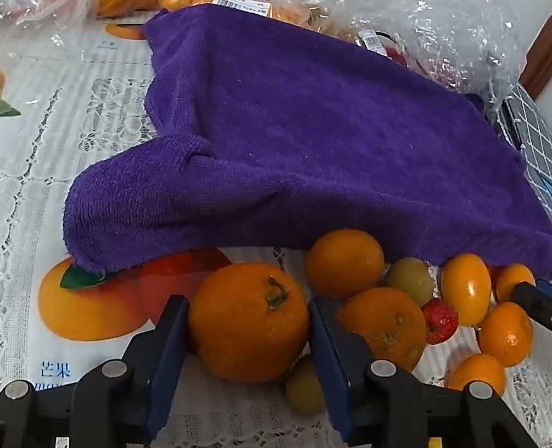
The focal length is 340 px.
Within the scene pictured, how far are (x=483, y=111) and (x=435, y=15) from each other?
0.14 metres

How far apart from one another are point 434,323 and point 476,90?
37.8cm

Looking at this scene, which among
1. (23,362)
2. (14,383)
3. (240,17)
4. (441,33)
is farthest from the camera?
(441,33)

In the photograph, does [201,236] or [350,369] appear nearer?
[350,369]

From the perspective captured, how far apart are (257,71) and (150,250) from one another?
18.0cm

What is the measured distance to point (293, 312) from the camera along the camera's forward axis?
104 mm

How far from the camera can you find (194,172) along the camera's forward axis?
12.0 centimetres

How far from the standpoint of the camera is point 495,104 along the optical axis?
0.37 m

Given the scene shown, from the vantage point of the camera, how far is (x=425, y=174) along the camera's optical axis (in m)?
0.25

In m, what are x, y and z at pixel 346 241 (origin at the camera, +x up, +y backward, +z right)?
(-0.008, -0.143, 0.030)

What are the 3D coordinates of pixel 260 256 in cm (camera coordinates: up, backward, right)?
(-1.5, -15.4, -0.7)

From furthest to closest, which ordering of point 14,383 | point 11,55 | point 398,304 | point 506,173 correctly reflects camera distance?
point 506,173 > point 11,55 > point 398,304 > point 14,383

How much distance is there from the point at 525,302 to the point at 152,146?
0.746ft

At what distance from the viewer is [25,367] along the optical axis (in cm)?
8.7

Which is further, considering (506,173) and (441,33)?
(441,33)

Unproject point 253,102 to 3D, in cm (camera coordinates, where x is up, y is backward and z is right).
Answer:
(8.3, -22.1, -1.5)

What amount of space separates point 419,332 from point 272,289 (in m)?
0.07

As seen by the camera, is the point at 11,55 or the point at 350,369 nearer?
the point at 350,369

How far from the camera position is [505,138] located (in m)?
0.36

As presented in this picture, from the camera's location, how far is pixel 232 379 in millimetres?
104

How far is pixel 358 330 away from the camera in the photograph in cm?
12.2

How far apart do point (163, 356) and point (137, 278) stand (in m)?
0.05

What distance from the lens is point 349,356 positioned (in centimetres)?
8.5
